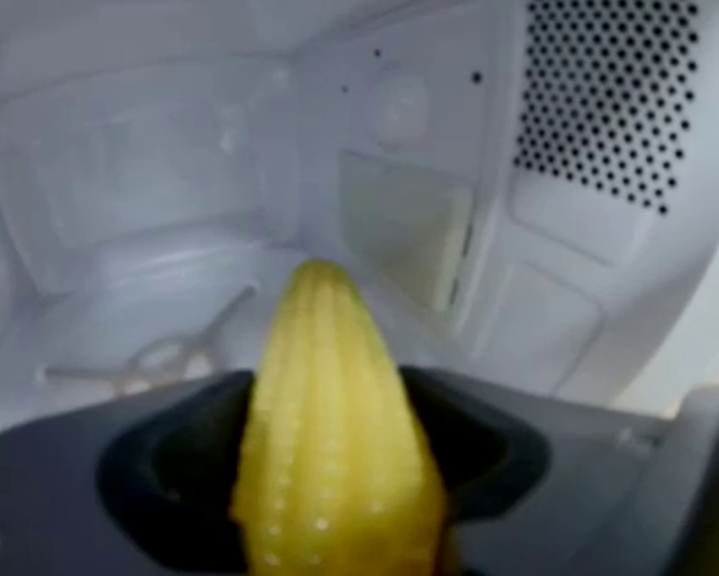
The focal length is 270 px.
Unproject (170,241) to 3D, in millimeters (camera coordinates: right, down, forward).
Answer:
(-162, -36, 193)

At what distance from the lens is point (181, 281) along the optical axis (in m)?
0.187

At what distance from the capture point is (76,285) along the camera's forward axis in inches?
6.07

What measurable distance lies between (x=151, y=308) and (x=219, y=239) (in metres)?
0.084

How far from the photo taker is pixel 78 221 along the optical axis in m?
0.142

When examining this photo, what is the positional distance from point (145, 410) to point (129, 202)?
7.80 inches

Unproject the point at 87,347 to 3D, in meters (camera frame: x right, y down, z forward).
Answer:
(-0.181, 0.050, 0.129)

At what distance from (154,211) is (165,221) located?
1.3 cm

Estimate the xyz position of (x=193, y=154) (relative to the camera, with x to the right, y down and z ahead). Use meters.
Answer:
(-0.133, -0.105, 0.171)

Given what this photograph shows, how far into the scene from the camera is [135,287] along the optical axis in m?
0.173

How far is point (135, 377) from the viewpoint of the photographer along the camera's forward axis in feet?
0.415

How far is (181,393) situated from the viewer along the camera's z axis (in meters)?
0.067

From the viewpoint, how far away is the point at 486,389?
7.6 centimetres

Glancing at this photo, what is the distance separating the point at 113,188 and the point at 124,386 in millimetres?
152

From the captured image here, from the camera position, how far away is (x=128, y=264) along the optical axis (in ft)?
0.577

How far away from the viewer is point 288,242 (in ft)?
0.805
